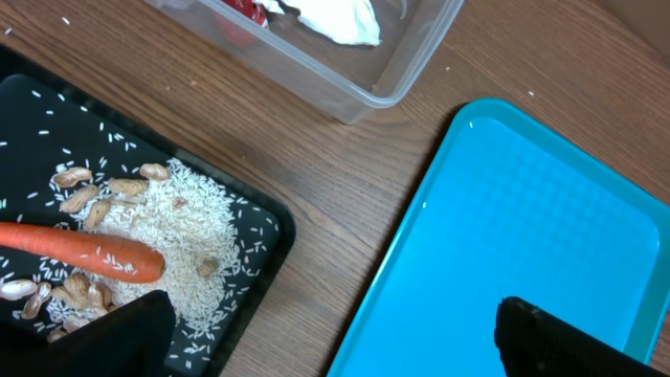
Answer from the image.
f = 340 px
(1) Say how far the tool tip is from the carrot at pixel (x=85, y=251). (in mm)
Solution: I estimate 242 mm.
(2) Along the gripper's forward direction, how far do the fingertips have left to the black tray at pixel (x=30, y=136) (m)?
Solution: It's 0.186 m.
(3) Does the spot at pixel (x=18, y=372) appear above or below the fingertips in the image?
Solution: In the image, the spot at pixel (x=18, y=372) is below the fingertips.
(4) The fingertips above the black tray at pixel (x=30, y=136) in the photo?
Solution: No.
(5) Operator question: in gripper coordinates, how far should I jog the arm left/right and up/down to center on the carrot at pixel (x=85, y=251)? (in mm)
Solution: It's 186 mm left and 79 mm down in the gripper's frame.
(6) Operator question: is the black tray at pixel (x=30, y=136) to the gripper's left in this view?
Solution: Yes
